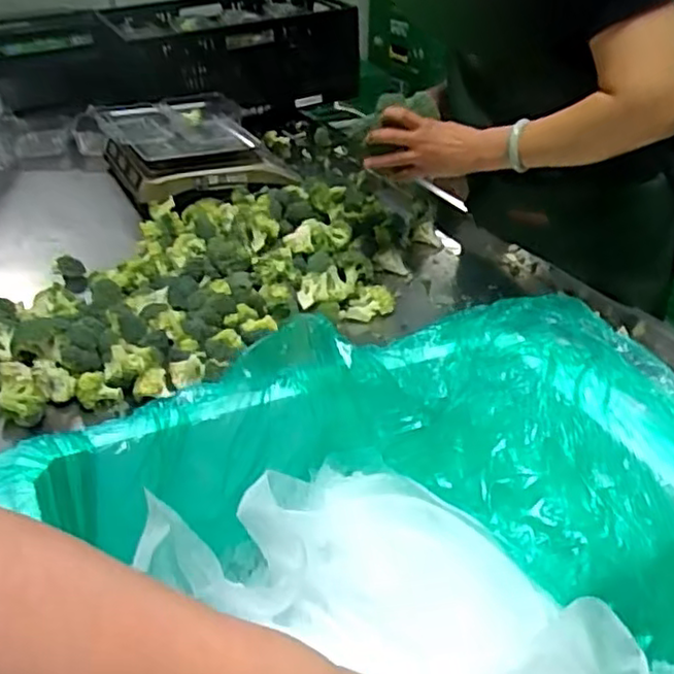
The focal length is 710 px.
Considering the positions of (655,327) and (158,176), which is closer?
(655,327)

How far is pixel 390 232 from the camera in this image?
1.262 metres

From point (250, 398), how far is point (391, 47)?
2.247 meters

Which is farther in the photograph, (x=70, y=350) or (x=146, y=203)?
(x=146, y=203)

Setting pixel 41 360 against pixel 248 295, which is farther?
pixel 248 295

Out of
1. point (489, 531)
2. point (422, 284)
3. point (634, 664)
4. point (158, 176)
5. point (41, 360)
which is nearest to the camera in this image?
point (634, 664)

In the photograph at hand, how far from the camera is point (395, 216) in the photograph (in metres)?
1.276

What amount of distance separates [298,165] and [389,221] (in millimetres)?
373

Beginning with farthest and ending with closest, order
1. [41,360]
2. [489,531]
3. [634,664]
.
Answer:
[41,360] > [489,531] > [634,664]

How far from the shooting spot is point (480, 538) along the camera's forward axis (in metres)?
0.433

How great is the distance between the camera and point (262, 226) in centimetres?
111.5

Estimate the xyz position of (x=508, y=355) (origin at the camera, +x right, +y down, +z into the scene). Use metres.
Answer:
(0.134, 0.014, 0.551)

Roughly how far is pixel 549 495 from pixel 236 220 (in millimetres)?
820

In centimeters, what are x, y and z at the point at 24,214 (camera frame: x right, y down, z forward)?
(-59.9, -23.4, 135.3)

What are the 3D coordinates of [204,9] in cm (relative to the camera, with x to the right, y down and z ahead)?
(-32.8, -81.0, 175.0)

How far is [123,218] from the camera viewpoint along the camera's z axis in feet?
4.277

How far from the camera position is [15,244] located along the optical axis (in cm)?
119.6

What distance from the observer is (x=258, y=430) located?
0.489m

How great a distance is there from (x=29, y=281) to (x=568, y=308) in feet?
3.084

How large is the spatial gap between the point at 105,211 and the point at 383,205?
1.720 feet

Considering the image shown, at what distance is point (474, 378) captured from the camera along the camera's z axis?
529mm

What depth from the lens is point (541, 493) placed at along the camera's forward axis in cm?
46.9

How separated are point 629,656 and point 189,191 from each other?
1.082 meters
